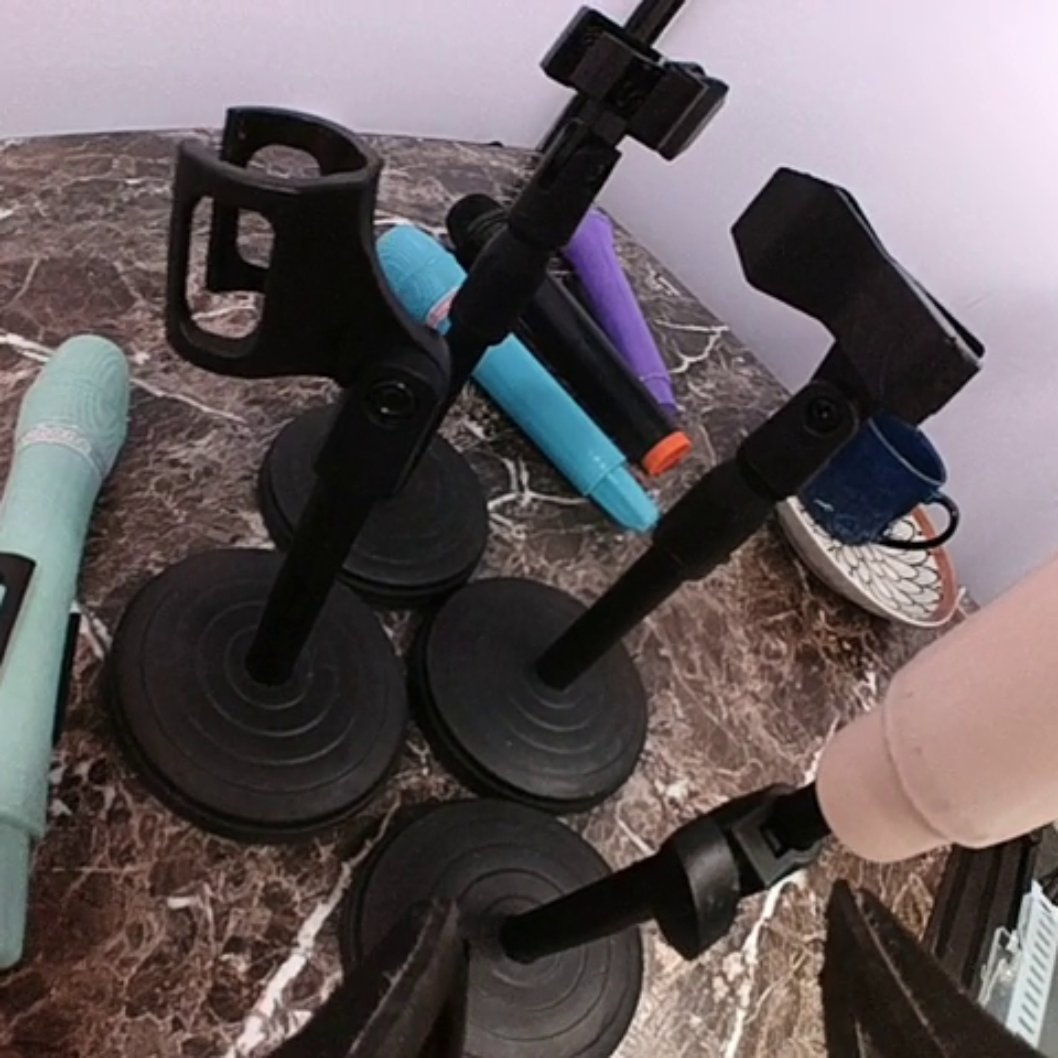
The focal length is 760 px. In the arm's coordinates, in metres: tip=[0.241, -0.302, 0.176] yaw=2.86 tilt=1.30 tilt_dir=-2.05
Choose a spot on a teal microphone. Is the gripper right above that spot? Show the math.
Teal microphone: at (1, 728)
Spot straight below the gripper: (338, 1035)
Gap right in the picture: about -0.118 m
Gap up in the picture: about 0.040 m
Picture right, in the arm's axes = (cos(yaw), sin(yaw)) = (cos(2.86), sin(2.86)) = (-0.961, 0.278)
Picture up, in the arm's axes = (-sin(yaw), cos(yaw)) = (-0.278, -0.961)
Move = gap right * picture right + gap up * picture up = -0.118 * (-0.961, 0.278) + 0.040 * (-0.278, -0.961) = (0.102, -0.071) m
New position = tip + move = (0.241, -0.302) + (0.102, -0.071) = (0.343, -0.373) m
Length of the move = sqrt(0.102^2 + (-0.071)^2) = 0.124 m
Lined up (within 0.02 m)? 0.124 >= 0.02, so no
